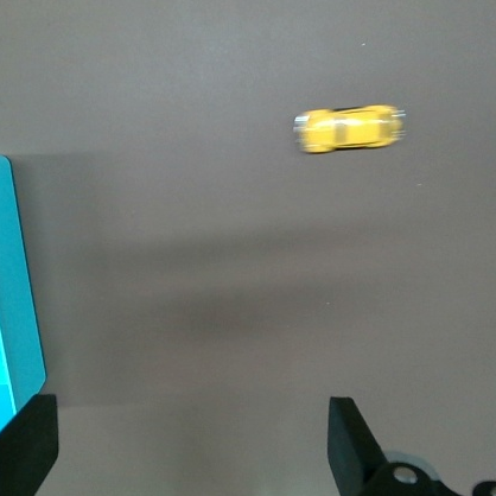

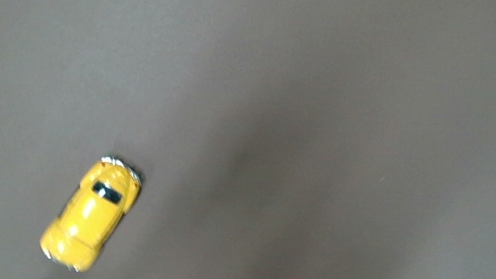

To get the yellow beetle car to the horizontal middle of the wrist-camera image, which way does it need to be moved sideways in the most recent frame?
right
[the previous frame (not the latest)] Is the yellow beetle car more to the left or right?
right
